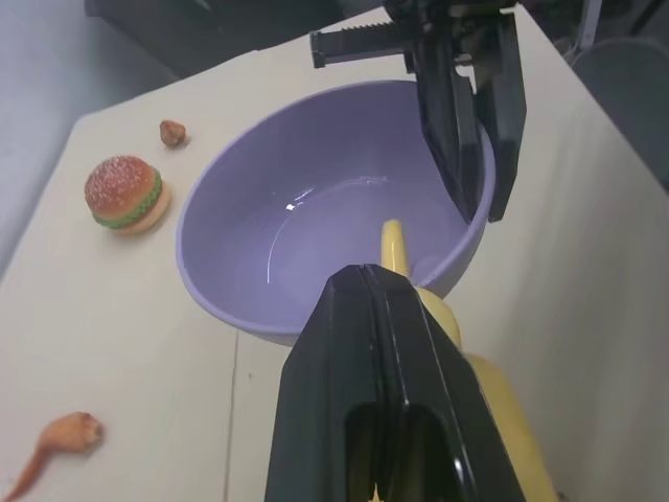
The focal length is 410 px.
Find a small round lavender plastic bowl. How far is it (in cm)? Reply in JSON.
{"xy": [315, 224], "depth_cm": 20.9}
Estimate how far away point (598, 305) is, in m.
0.270
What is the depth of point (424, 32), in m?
0.152
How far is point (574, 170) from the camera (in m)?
0.333
